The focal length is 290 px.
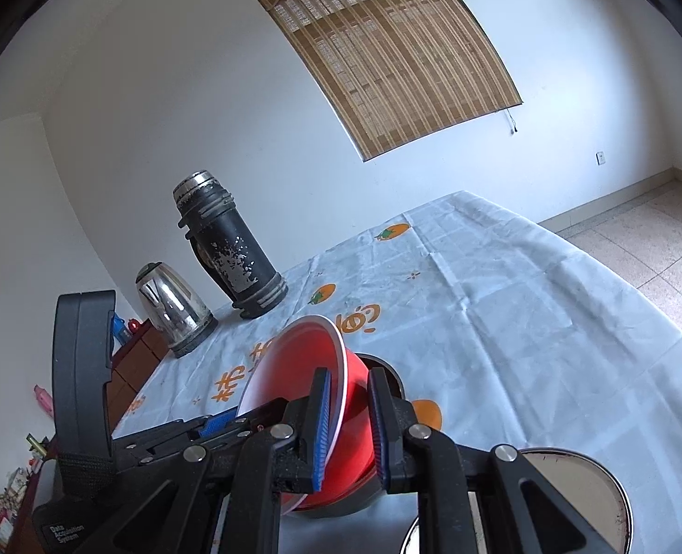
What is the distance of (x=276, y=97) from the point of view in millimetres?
1524

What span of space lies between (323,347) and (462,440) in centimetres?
11.9

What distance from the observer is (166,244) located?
202.0cm

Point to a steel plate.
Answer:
(580, 489)

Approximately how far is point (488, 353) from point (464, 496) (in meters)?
0.199

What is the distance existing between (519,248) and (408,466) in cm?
34.6

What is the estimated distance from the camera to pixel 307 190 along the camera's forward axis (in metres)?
1.772

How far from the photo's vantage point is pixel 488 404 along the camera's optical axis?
175 millimetres

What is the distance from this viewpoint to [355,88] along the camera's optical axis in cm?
149.7

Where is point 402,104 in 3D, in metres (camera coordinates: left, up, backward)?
(-0.368, 1.081, -1.508)

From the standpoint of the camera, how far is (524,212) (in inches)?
64.69

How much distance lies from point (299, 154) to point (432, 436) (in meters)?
1.829

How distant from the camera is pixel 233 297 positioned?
612 millimetres

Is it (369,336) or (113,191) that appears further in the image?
(113,191)

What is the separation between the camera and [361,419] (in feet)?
0.356

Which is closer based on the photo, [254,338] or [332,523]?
[332,523]

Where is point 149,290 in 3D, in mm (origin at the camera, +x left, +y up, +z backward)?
(477, -23, -593)
